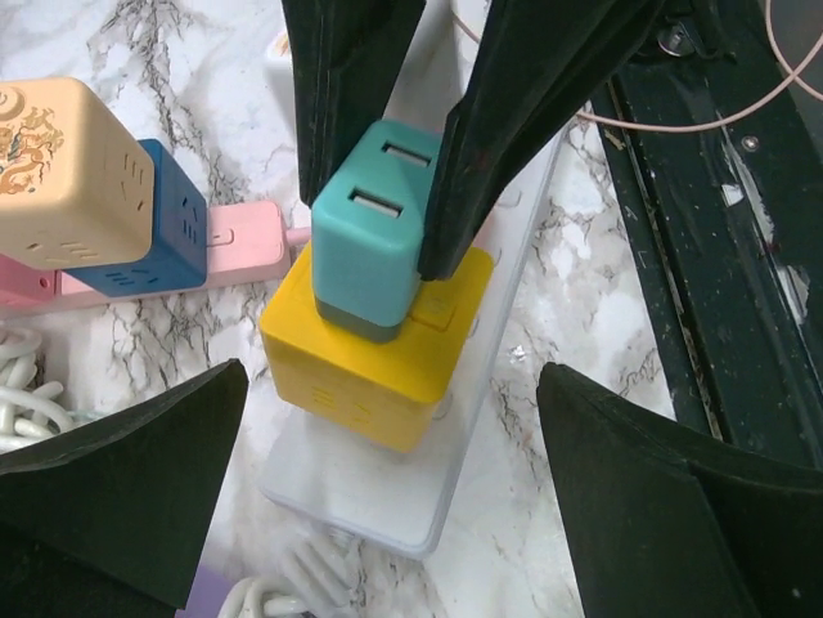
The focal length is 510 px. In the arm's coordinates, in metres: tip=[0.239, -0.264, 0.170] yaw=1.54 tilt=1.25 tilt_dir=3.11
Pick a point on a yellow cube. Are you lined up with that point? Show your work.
Yellow cube: pixel (378, 389)
Spot straight below the gripper: (393, 378)
Gap right in the picture ≈ -0.004 m
Gap up in the picture ≈ -0.004 m
Picture right, in the arm's axes = (cos(yaw), sin(yaw)) = (cos(1.54), sin(1.54)) = (0.031, 1.000)
Picture up, in the arm's axes = (-sin(yaw), cos(yaw)) = (-1.000, 0.031)
Move = gap right * picture right + gap up * picture up = -0.004 * (0.031, 1.000) + (-0.004) * (-1.000, 0.031) = (0.004, -0.004) m
New position = tip + move = (0.239, -0.264) + (0.004, -0.004) = (0.243, -0.268) m
Length of the move = sqrt(0.004^2 + (-0.004)^2) = 0.006 m
Lined up (within 0.02 m)? 0.006 < 0.02, so yes
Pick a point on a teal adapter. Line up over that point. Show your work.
Teal adapter: pixel (369, 209)
Spot straight below the gripper: (393, 378)
Gap right in the picture ≈ -0.003 m
Gap up in the picture ≈ 0.025 m
Picture right, in the arm's axes = (cos(yaw), sin(yaw)) = (cos(1.54), sin(1.54)) = (0.031, 1.000)
Picture up, in the arm's axes = (-sin(yaw), cos(yaw)) = (-1.000, 0.031)
Move = gap right * picture right + gap up * picture up = -0.003 * (0.031, 1.000) + 0.025 * (-1.000, 0.031) = (-0.025, -0.002) m
New position = tip + move = (0.239, -0.264) + (-0.025, -0.002) = (0.214, -0.266) m
Length of the move = sqrt((-0.025)^2 + (-0.002)^2) = 0.025 m
Lined up before moving (within 0.02 m)? 0.025 >= 0.02, so no
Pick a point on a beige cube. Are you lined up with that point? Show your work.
Beige cube: pixel (75, 173)
Spot straight below the gripper: (393, 378)
Gap right in the picture ≈ -0.117 m
Gap up in the picture ≈ 0.078 m
Picture right, in the arm's axes = (cos(yaw), sin(yaw)) = (cos(1.54), sin(1.54)) = (0.031, 1.000)
Picture up, in the arm's axes = (-sin(yaw), cos(yaw)) = (-1.000, 0.031)
Move = gap right * picture right + gap up * picture up = -0.117 * (0.031, 1.000) + 0.078 * (-1.000, 0.031) = (-0.082, -0.115) m
New position = tip + move = (0.239, -0.264) + (-0.082, -0.115) = (0.157, -0.379) m
Length of the move = sqrt((-0.082)^2 + (-0.115)^2) = 0.141 m
Lined up (within 0.02 m)? 0.141 >= 0.02, so no
